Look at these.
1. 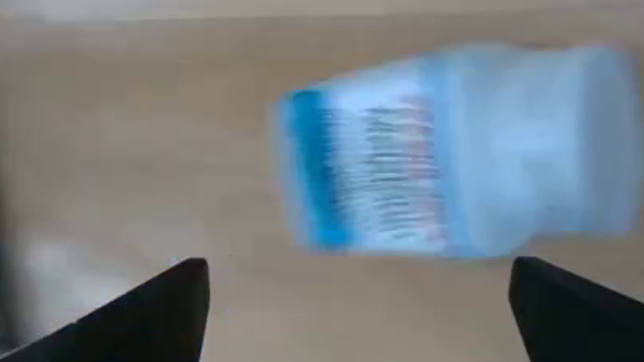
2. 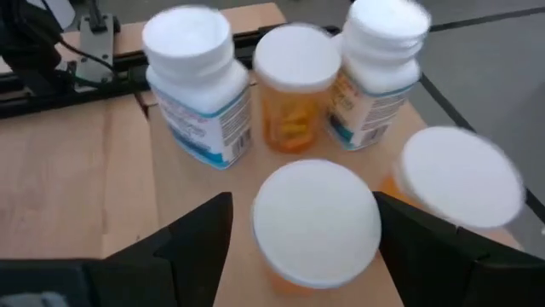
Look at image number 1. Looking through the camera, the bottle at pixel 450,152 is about 4.7 inches away.
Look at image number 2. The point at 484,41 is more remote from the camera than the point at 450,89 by 11.1 inches.
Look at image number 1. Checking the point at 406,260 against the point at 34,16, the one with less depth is the point at 406,260.
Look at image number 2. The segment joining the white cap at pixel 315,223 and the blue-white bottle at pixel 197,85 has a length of 3.2 inches.
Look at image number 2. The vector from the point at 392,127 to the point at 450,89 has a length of 70.4 inches.
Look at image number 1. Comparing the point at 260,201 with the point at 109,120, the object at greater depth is the point at 109,120.
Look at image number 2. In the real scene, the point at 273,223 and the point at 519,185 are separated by 3.6 inches, point to point.
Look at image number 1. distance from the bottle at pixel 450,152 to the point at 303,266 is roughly 4.4 inches
